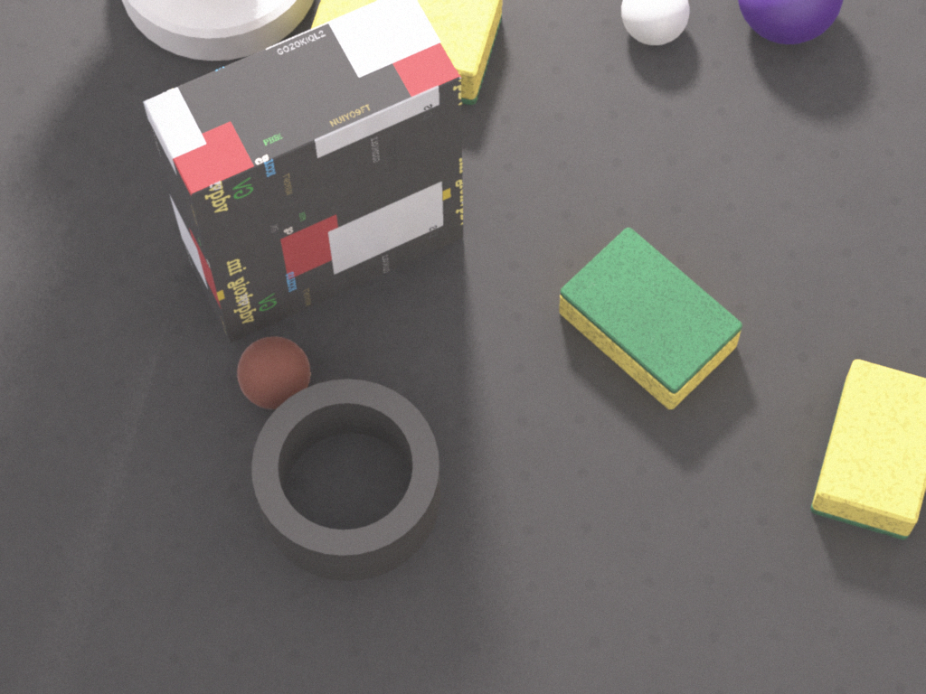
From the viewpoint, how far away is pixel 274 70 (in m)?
1.15

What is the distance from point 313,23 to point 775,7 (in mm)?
294

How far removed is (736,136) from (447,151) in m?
0.23

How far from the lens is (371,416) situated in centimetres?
124.3

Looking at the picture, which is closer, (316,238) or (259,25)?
(316,238)

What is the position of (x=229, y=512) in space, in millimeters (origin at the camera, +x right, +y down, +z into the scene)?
(-136, 96, 1256)

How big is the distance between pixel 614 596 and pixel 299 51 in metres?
0.36

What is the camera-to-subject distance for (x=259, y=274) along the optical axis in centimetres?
123.7

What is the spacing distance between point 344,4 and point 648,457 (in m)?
0.34

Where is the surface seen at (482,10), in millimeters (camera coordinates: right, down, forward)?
(12, -210, 1345)

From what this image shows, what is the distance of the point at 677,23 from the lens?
4.430 ft

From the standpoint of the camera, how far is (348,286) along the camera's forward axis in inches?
51.45

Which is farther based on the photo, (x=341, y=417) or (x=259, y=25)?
(x=259, y=25)

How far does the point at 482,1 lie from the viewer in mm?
1348

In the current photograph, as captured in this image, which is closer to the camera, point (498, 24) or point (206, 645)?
point (206, 645)

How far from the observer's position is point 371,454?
127.0cm

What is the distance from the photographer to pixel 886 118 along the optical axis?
4.451 ft
